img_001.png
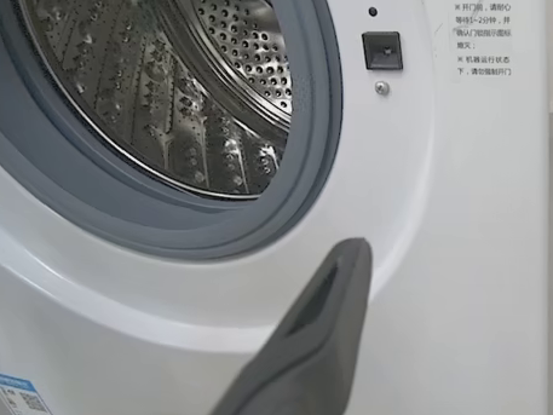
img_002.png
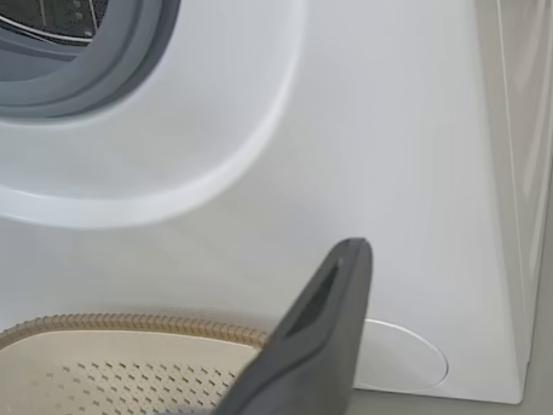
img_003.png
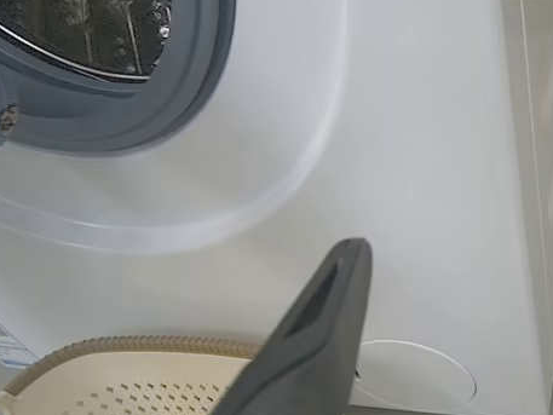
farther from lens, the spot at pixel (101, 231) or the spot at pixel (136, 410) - the spot at pixel (136, 410)
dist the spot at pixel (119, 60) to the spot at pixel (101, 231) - 14.7 cm
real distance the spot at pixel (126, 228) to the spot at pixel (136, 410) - 18.0 cm
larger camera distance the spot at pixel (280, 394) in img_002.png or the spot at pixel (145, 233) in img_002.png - the spot at pixel (145, 233) in img_002.png
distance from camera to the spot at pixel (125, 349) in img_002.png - 51.4 cm
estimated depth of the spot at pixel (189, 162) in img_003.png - 41.9 cm
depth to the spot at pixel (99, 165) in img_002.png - 43.9 cm
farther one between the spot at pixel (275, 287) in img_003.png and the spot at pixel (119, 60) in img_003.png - the spot at pixel (119, 60) in img_003.png
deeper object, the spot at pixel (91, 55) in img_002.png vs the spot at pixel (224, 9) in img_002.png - the spot at pixel (91, 55) in img_002.png
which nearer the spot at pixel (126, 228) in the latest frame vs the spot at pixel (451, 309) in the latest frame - the spot at pixel (451, 309) in the latest frame
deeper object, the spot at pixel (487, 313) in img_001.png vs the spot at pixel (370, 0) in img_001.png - the spot at pixel (487, 313) in img_001.png
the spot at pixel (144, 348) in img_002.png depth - 50.3 cm
